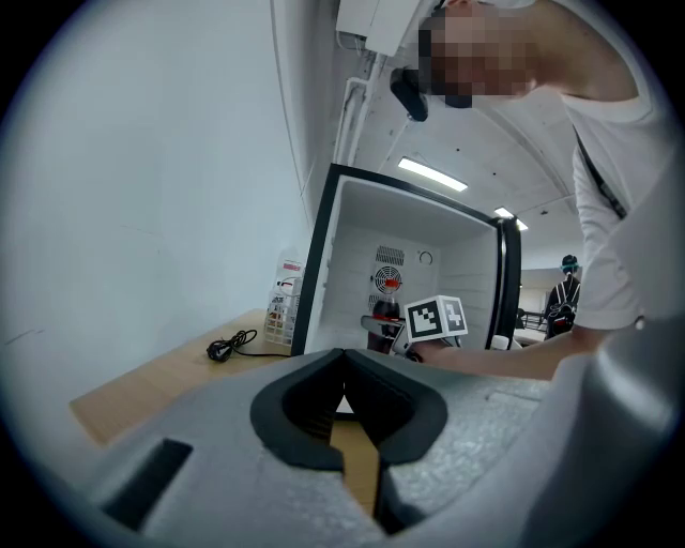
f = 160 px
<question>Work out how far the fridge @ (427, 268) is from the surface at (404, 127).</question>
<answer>Approximately 207.0 centimeters</answer>
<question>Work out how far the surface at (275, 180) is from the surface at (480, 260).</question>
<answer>Approximately 137.1 centimeters</answer>
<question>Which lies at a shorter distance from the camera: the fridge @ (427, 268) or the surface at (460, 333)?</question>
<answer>The surface at (460, 333)</answer>
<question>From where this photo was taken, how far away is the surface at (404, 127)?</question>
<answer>Approximately 150.4 centimeters</answer>
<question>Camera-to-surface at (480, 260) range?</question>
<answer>Approximately 32.5 centimeters</answer>
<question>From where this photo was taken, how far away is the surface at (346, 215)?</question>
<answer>Approximately 40.5 centimeters</answer>
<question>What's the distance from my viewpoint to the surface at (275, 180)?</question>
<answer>Approximately 112.1 centimeters</answer>
